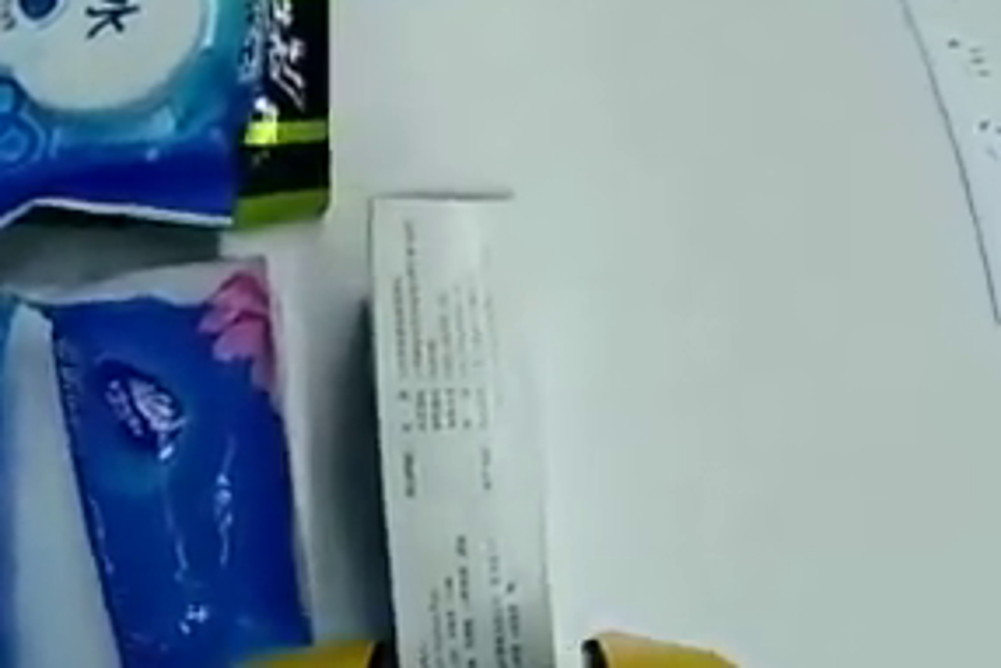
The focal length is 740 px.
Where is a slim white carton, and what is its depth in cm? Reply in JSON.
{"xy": [449, 512], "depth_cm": 12.1}
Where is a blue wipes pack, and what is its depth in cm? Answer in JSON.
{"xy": [106, 5], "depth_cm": 16.0}
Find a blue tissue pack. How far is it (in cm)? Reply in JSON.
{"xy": [120, 540], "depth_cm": 11.4}
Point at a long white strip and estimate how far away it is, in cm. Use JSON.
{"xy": [943, 71], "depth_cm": 26.0}
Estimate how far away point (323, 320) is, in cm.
18.8
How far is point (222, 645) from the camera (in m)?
0.11
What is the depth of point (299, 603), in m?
0.13
